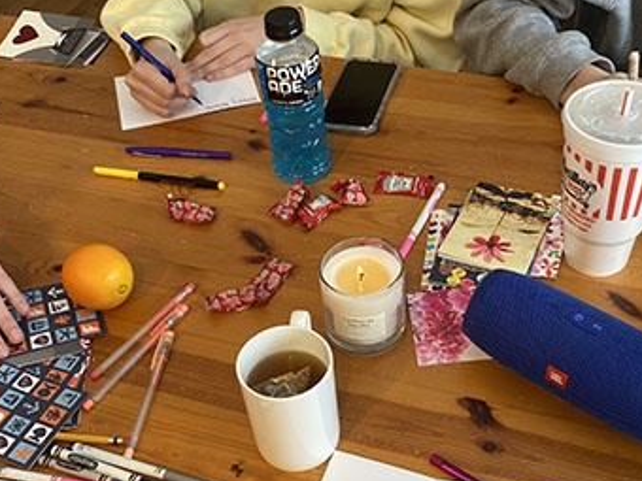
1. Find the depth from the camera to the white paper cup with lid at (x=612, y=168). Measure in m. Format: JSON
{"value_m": 0.940}
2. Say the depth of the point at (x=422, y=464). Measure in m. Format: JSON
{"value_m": 0.930}
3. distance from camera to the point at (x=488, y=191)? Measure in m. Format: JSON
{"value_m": 1.137}
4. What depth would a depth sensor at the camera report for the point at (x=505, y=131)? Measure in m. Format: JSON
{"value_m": 1.216}
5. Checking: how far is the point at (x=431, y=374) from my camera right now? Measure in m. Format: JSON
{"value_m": 0.992}
